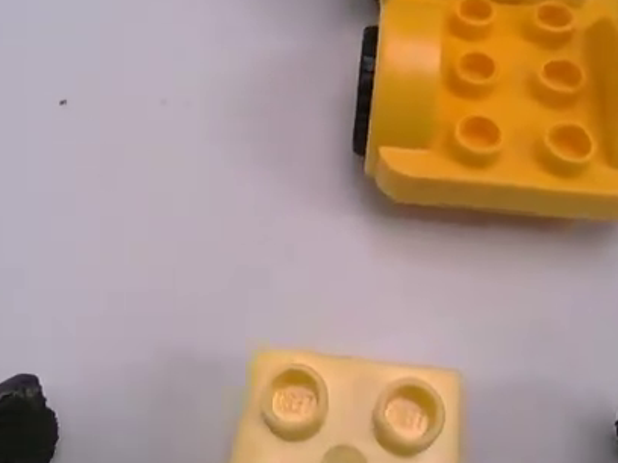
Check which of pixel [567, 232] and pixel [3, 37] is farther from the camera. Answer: pixel [3, 37]
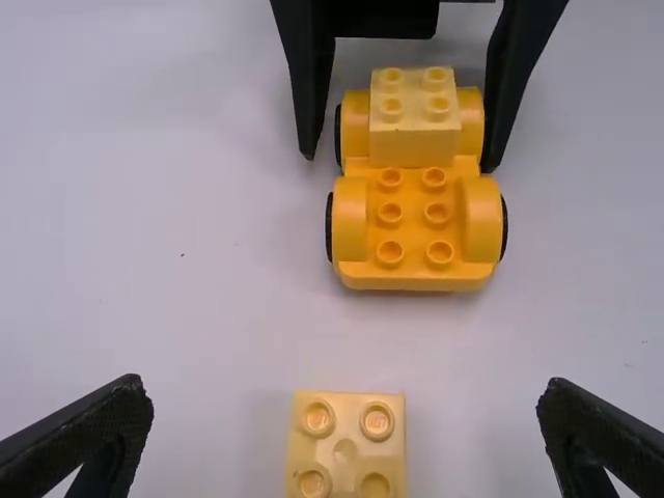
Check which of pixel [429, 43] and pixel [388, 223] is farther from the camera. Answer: pixel [429, 43]
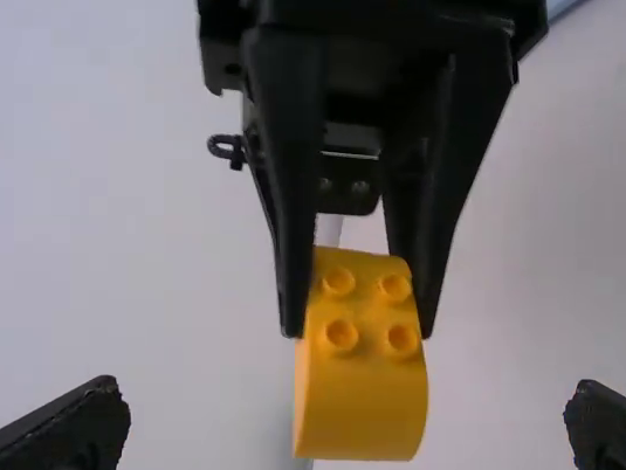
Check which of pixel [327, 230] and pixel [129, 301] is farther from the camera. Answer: pixel [327, 230]
